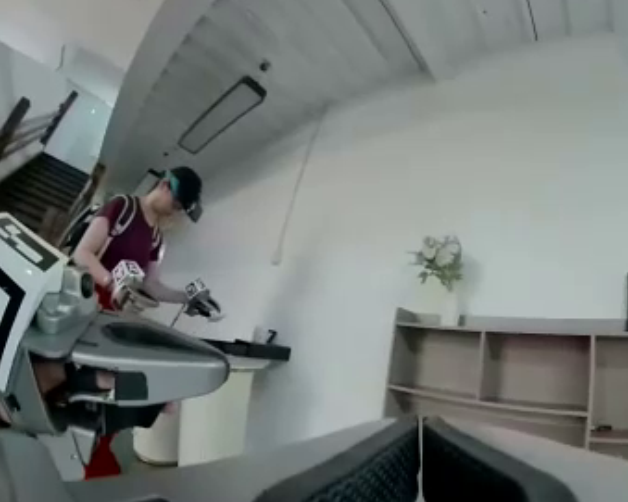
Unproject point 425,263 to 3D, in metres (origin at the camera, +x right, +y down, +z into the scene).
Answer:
(0.379, 0.043, 0.919)

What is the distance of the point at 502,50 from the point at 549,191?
1.138 metres

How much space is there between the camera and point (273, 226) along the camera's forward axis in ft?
7.088

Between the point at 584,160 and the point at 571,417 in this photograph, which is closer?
the point at 571,417

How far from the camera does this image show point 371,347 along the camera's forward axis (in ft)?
3.803

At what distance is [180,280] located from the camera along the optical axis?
3.339 metres

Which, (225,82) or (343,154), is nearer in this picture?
(343,154)

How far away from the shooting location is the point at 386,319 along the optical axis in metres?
1.154

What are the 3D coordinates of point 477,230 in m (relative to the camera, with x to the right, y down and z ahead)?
(0.638, -0.094, 0.988)

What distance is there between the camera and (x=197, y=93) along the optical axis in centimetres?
267.1

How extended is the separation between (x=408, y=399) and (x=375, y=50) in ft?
7.110

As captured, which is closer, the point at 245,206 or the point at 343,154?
the point at 343,154

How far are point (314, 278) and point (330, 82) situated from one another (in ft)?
5.292

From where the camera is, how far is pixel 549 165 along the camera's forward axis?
0.844m

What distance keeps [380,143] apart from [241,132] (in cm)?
192.3

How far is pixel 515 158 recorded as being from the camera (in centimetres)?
96.8

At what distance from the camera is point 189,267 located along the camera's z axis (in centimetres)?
324.0

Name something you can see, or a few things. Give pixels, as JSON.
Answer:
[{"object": "person", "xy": [136, 236]}]
